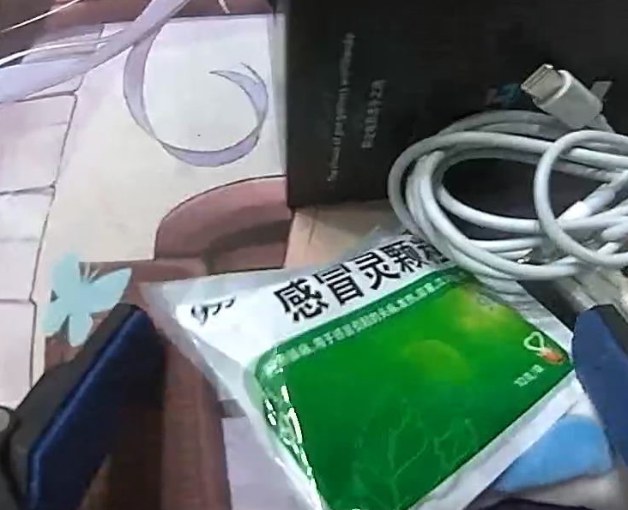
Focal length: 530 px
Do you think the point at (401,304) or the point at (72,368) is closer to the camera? the point at (72,368)
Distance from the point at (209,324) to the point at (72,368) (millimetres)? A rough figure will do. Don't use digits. thirty-three millimetres
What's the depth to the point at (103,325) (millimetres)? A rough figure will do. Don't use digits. one hundred eight millimetres
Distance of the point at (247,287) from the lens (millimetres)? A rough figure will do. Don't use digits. one hundred twenty millimetres
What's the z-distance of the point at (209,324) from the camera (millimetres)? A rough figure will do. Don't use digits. one hundred fourteen millimetres
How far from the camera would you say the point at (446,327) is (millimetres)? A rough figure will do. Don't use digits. one hundred nine millimetres
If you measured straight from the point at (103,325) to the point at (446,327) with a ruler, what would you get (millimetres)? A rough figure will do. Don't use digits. seventy-three millimetres
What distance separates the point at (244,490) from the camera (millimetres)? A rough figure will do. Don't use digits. one hundred nine millimetres
